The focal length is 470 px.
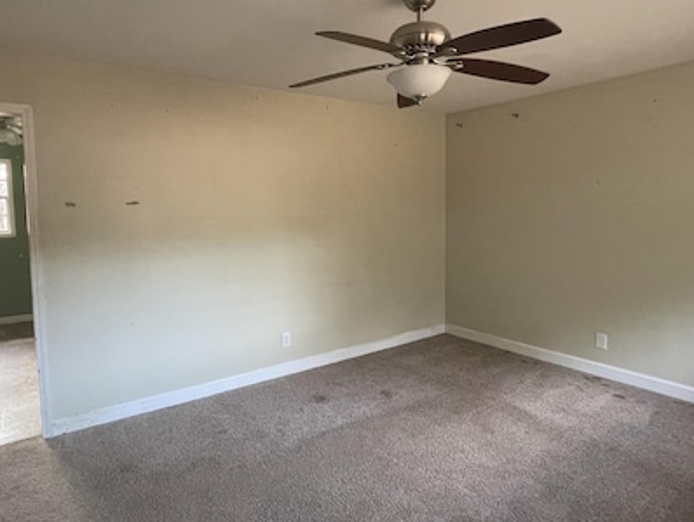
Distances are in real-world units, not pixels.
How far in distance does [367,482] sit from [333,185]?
244 cm

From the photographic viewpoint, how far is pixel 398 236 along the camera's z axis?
468 centimetres

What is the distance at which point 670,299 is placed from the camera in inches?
140

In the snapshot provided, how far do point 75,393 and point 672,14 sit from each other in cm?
399

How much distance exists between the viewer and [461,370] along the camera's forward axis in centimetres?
408

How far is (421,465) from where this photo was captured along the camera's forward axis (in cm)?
266

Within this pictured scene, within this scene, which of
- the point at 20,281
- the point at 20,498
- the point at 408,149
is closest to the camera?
the point at 20,498

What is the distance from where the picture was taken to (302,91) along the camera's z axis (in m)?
3.76

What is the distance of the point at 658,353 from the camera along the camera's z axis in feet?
11.9

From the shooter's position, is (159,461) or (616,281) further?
(616,281)

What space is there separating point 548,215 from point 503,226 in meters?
0.45

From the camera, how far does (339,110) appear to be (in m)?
4.07

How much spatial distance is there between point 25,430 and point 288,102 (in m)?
2.97

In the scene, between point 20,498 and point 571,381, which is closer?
point 20,498

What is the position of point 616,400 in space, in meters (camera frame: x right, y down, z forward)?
(1.90, 0.98, 3.51)

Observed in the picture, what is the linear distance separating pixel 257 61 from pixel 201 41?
46cm

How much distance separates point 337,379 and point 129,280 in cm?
179

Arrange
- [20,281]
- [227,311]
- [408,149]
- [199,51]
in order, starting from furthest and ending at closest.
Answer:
[20,281] → [408,149] → [227,311] → [199,51]

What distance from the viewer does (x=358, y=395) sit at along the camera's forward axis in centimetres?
358

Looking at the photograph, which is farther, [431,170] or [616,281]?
[431,170]

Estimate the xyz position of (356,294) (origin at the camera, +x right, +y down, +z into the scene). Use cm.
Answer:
(7, 30, 441)

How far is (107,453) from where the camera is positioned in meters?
2.72

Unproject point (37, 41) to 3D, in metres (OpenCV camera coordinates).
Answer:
(-1.71, -1.21, 2.43)
